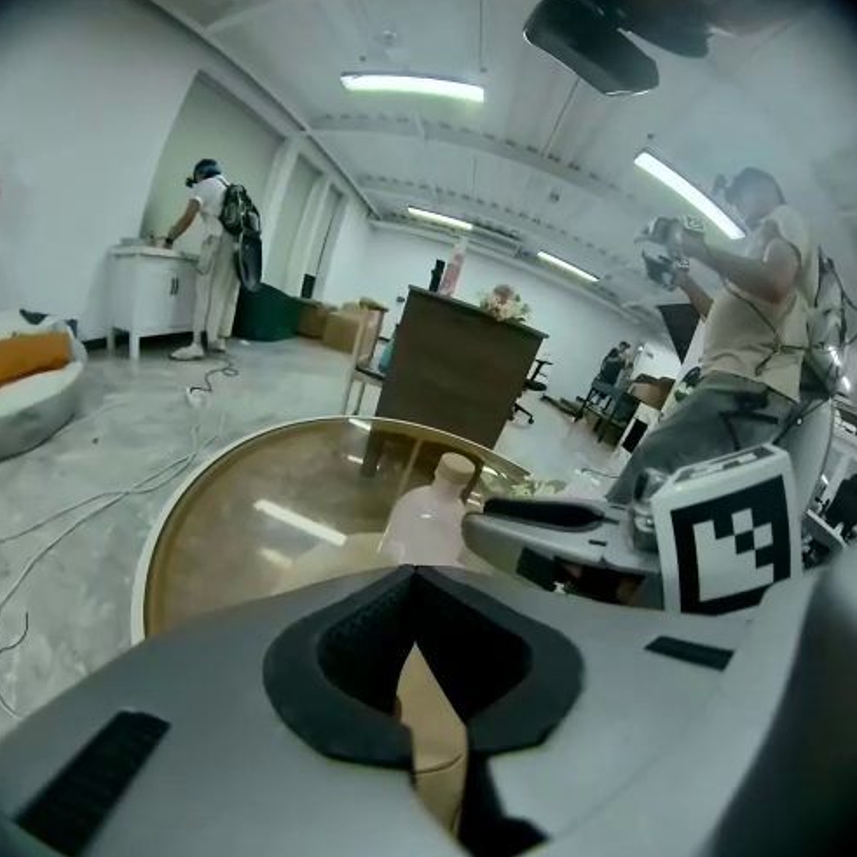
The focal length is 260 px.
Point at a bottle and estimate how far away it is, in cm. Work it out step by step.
Location: (423, 515)
Edges: (395, 504), (464, 512)
Span in the image = √((464 - 395)² + (512 - 504)²) = 69 px
True span ≈ 6.5 cm
Depth = focal length × true span / span in the image = 260 × 6.5 / 69 = 24.5 cm
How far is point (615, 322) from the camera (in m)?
4.511
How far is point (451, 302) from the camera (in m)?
0.778
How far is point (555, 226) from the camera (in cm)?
316.8
